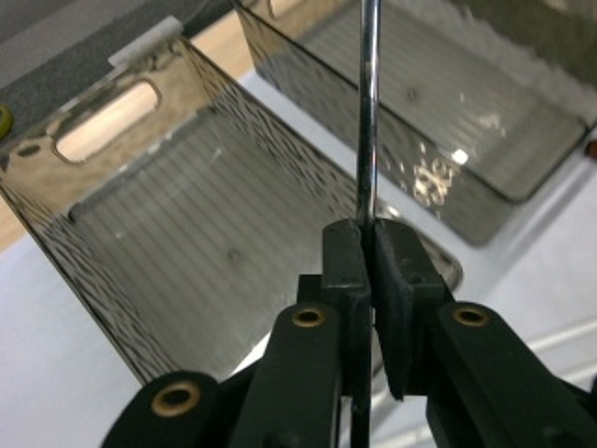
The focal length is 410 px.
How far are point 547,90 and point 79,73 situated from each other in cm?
145.1

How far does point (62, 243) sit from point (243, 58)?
22.8 centimetres

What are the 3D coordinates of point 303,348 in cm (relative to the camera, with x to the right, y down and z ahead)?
(0.1, 1.9, 6.3)

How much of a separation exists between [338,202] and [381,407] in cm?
13.5

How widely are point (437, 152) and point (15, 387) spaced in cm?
31.8

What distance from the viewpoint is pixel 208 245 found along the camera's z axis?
1.017 feet

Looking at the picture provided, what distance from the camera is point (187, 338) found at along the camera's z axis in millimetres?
283

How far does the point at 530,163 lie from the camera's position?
0.30 meters

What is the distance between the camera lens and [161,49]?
0.981 feet

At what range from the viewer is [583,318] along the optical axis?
0.832 ft

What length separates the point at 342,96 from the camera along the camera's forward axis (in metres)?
0.28

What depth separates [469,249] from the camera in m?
0.28

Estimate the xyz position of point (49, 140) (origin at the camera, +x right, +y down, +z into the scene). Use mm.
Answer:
(-170, -57, 291)

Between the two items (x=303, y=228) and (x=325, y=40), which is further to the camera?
(x=325, y=40)

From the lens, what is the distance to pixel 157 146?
35.5 cm

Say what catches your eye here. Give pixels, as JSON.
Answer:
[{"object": "thin metal rod", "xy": [366, 131]}]

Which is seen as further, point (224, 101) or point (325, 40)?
point (325, 40)

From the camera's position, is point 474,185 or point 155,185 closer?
point 474,185
